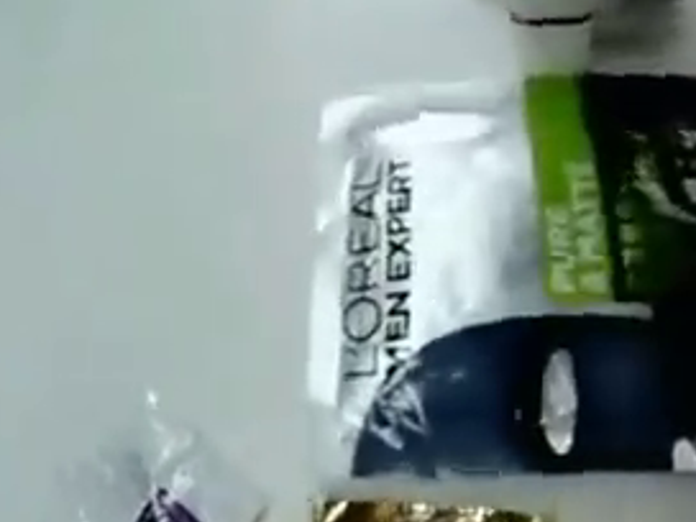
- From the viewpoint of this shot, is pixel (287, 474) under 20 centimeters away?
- Yes
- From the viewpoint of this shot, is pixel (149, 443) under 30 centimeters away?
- Yes
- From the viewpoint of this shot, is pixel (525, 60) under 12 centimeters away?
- No
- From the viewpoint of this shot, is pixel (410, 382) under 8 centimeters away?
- No
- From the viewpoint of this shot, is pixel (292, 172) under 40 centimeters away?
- Yes
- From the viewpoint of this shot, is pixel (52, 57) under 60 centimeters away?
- Yes
